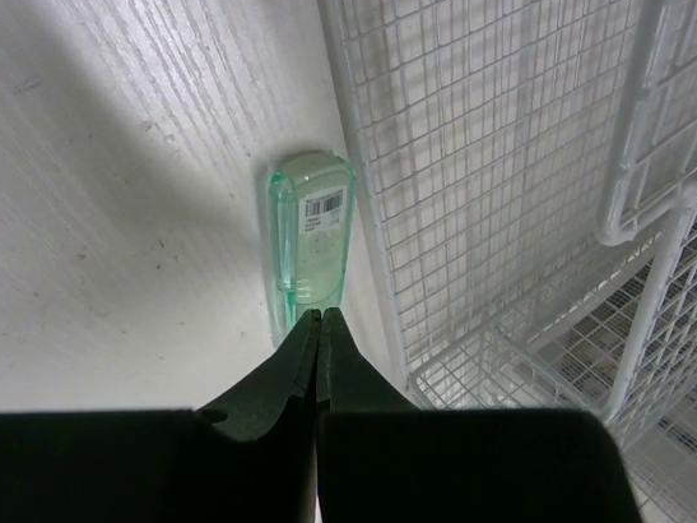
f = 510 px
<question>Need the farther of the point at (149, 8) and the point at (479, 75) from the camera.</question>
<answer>point at (479, 75)</answer>
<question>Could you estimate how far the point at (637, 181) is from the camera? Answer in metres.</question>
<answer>0.09</answer>
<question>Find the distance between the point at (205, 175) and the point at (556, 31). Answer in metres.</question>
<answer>0.13</answer>
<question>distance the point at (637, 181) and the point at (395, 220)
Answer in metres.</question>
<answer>0.10</answer>
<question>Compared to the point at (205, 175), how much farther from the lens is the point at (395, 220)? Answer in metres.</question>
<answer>0.05</answer>
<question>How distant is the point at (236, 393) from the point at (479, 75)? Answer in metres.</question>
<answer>0.14</answer>
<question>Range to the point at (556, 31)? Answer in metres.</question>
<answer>0.17</answer>
